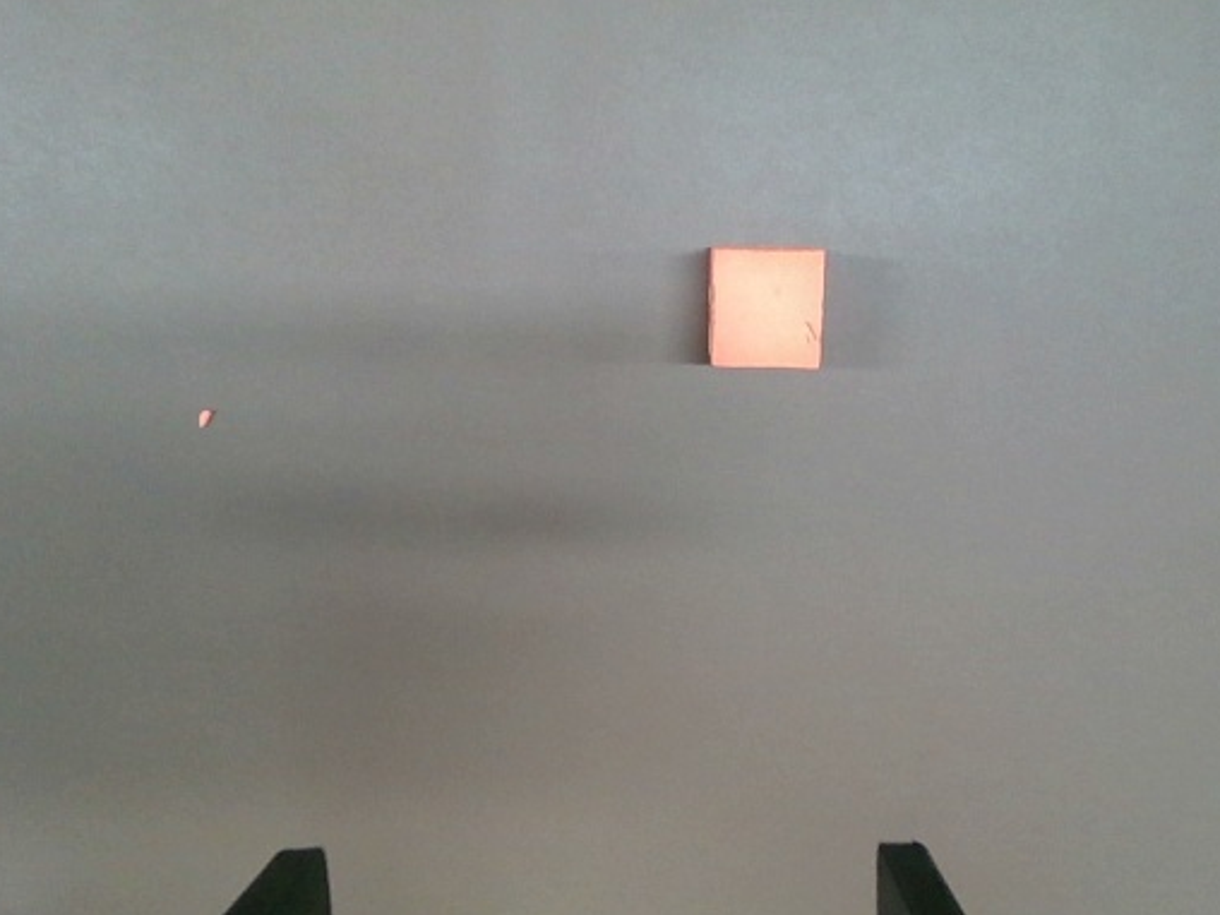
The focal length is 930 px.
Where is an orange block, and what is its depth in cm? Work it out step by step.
Position in the image: (764, 289)
Opposite edges: (764, 365), (768, 247)
Size in pixels = √((768 − 764)² + (365 − 247)²) = 118 px
Actual size ≈ 6.2 cm
Distance from the camera = focal length × actual size / size in pixels = 930 × 6.2 / 118 = 48.9 cm
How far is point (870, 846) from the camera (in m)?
0.649
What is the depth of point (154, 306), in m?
0.561
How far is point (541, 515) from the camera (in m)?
0.590
